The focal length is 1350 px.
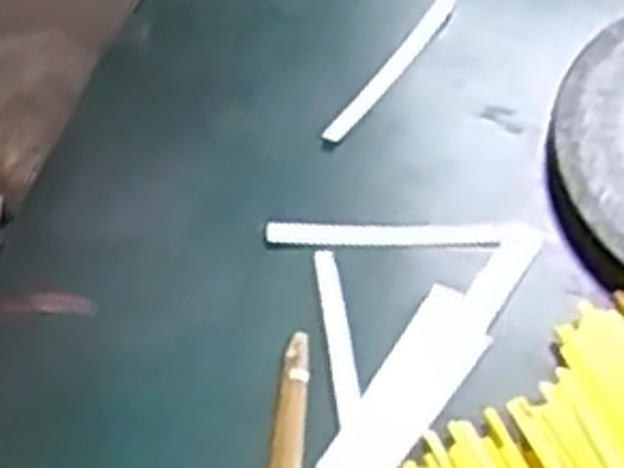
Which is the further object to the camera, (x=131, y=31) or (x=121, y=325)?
(x=131, y=31)

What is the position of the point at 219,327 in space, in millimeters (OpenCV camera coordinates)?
(-37, 37, 541)

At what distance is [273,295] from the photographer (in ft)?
1.81

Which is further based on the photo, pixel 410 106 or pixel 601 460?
pixel 410 106

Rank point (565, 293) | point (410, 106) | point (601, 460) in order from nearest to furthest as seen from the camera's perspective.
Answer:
point (601, 460), point (565, 293), point (410, 106)

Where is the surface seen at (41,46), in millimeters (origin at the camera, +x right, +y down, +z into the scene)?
(-226, -157, 1128)

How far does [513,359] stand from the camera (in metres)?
0.53

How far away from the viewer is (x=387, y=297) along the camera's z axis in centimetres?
55.1

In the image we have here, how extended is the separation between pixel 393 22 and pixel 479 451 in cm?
22.8

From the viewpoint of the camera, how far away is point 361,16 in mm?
647

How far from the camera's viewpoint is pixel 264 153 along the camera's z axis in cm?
59.4

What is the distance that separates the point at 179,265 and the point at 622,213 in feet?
0.60

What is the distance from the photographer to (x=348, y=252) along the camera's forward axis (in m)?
0.56

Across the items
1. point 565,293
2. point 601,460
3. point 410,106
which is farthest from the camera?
point 410,106

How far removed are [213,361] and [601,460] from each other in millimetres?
152

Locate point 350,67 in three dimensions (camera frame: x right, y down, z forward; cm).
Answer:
(1.8, -7.6, 62.2)

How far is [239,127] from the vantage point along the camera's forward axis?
0.60 metres

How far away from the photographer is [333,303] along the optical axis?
548 mm

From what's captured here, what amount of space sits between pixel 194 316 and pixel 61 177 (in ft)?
0.28

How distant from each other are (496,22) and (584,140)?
89 mm

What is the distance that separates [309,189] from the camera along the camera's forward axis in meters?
0.58

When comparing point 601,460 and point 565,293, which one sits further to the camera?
point 565,293

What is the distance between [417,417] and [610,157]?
0.498ft
